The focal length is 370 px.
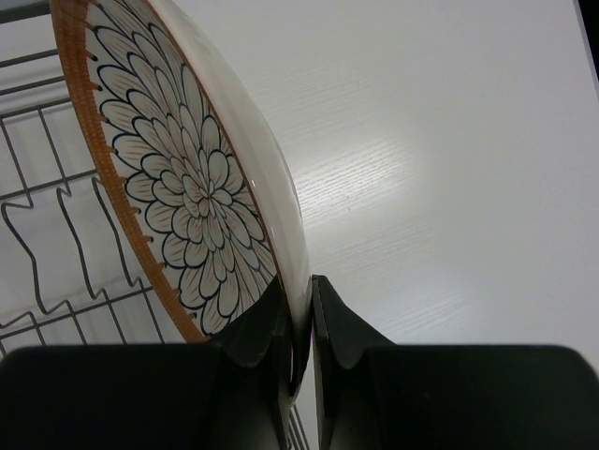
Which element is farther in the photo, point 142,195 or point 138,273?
point 138,273

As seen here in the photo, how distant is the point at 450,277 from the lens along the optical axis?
15.22 inches

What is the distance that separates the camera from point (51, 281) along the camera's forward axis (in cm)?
32.4

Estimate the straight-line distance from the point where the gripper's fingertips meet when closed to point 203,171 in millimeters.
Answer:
81

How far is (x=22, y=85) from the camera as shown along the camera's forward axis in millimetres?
307

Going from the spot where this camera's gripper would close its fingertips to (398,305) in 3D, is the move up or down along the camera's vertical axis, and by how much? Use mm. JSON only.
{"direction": "down", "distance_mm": 56}

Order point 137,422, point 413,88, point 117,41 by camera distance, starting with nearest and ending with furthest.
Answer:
1. point 137,422
2. point 117,41
3. point 413,88

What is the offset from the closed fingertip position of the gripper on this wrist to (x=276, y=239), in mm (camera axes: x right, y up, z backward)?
(-6, 19, 44)

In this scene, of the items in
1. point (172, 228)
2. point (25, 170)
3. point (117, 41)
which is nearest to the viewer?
point (117, 41)

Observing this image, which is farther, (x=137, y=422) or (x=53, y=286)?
(x=53, y=286)

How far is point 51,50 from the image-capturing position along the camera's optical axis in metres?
0.310

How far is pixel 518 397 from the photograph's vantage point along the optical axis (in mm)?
31

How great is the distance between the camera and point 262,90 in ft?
1.131

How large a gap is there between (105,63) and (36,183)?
19.5cm

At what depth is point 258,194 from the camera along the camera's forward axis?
0.340 ft

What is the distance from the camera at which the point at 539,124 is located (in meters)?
0.392

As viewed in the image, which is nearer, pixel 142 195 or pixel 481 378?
pixel 481 378

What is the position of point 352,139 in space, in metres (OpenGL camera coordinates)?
(0.045, 0.088, -0.361)

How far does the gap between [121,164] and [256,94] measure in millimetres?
163

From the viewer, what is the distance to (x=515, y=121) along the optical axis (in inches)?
15.24

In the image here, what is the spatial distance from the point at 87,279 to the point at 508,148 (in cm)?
43.6

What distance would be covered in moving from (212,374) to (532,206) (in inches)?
17.37

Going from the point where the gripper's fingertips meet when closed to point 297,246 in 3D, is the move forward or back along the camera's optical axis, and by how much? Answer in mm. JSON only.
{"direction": "back", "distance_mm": 35}

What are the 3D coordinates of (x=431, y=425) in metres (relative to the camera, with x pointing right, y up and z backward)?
(0.010, -0.016, -0.030)

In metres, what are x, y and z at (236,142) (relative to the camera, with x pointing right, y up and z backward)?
(-0.020, 0.024, -0.104)

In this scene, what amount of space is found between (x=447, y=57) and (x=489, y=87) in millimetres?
54

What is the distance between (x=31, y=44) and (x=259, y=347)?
0.370 metres
